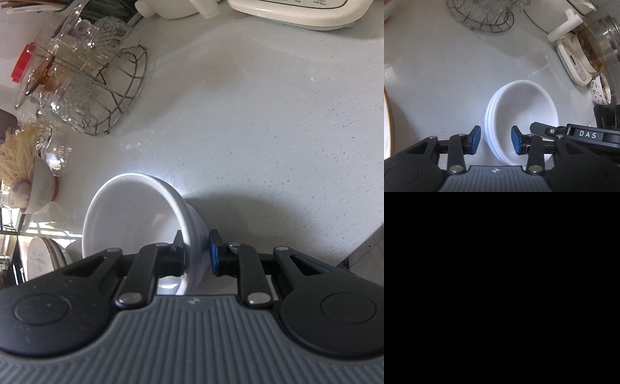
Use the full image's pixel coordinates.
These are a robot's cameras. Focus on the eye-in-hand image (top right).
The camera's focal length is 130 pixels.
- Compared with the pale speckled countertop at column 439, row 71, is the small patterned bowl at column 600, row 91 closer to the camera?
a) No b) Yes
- a)
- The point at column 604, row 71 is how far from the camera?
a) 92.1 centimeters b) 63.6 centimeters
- b)
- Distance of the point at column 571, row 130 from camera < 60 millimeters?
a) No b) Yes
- a)
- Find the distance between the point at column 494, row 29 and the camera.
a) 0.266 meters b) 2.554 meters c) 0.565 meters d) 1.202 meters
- a)
